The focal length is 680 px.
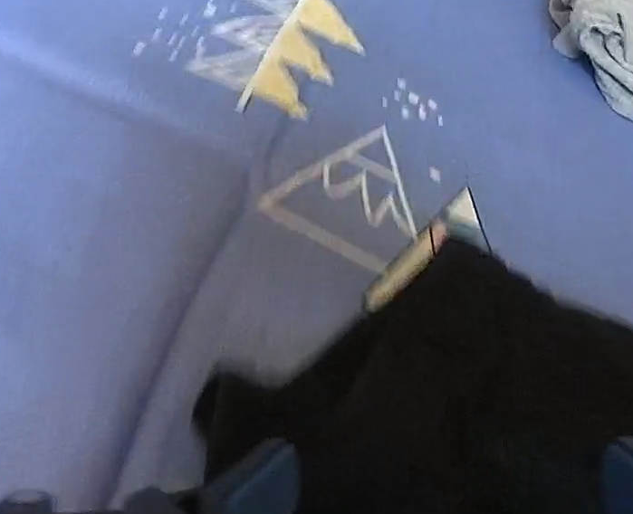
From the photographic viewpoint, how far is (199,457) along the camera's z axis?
21.8 centimetres

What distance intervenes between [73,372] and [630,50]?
1.472 ft

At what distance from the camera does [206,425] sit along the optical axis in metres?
0.219

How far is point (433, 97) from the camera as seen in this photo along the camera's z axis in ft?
1.290

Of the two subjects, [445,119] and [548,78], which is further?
[548,78]

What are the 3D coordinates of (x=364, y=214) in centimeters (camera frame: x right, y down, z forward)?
(2.2, -2.0, 31.5)

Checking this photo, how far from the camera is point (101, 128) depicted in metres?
0.285

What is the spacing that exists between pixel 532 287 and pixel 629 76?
0.869 feet

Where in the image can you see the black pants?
[489, 442]

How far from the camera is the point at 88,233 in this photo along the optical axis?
253mm

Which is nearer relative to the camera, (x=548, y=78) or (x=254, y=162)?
(x=254, y=162)

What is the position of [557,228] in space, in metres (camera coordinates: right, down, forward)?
(0.135, -0.017, 0.366)

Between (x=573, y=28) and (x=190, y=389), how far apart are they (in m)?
0.399

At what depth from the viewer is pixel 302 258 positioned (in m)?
0.287

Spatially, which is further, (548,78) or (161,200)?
(548,78)

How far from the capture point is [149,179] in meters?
0.279

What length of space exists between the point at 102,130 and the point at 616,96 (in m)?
0.386

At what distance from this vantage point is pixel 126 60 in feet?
1.032
